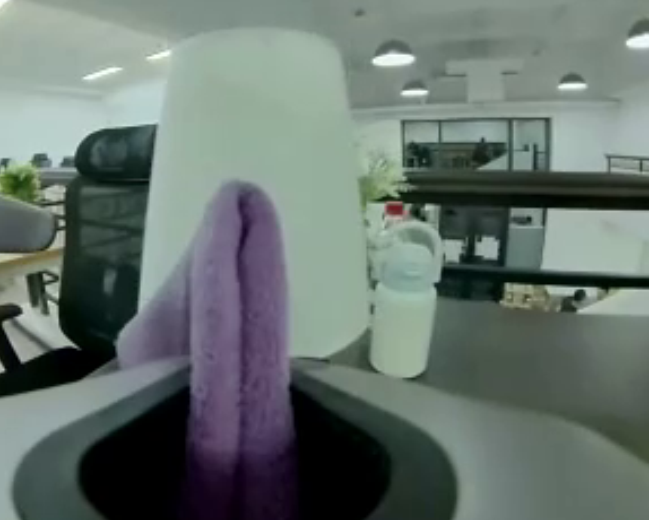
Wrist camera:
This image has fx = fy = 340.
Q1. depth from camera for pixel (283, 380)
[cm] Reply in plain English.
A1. Depth: 9.0 cm.

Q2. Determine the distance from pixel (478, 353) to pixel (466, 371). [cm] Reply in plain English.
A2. 5.9 cm

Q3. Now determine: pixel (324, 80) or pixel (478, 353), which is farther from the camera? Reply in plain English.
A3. I think pixel (478, 353).

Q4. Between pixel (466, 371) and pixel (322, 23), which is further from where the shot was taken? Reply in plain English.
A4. Pixel (322, 23) is the more distant one.

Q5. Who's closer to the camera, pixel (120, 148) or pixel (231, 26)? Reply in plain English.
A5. Pixel (120, 148) is nearer the lens.

